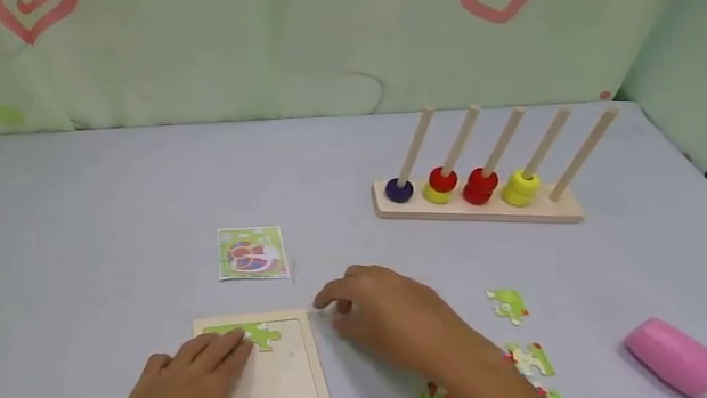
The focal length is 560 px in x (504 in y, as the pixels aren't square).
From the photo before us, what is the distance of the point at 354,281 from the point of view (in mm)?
498

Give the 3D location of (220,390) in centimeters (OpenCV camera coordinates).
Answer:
(-10.1, 16.0, 43.4)

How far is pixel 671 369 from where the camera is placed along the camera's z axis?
56.0 centimetres

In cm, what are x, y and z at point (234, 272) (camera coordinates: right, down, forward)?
(-12.0, 8.3, 57.0)

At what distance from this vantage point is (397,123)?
2.494 ft

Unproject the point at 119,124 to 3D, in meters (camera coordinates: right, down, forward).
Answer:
(-0.305, -0.106, 0.686)

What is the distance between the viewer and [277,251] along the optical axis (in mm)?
598

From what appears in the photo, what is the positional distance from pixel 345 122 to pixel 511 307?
12.19 inches

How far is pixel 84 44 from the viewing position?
573mm

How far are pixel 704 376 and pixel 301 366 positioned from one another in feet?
1.039

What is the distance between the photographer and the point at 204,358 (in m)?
0.464

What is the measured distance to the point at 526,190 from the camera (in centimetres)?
66.6

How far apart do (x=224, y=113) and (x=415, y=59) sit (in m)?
0.250

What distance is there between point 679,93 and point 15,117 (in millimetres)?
814

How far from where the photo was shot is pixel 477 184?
655 millimetres

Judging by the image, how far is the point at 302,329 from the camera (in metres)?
0.544
